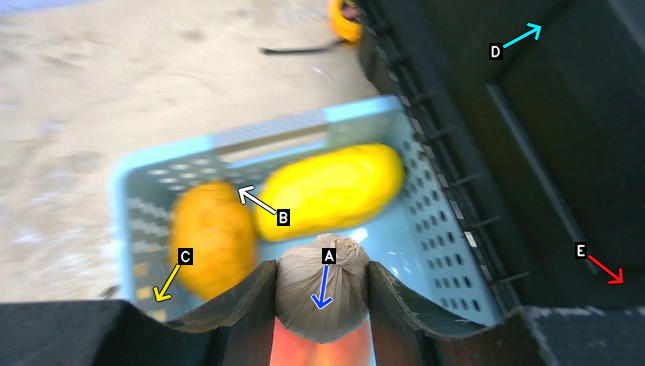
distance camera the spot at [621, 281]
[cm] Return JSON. {"result_cm": 12.4}
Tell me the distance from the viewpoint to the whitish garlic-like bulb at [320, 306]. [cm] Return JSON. {"result_cm": 13.1}
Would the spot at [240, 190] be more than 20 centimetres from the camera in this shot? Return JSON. {"result": true}
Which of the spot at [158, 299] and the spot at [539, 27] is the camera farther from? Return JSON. {"result": "spot at [158, 299]"}
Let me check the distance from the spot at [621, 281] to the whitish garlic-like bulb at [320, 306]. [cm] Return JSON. {"result_cm": 11.6}
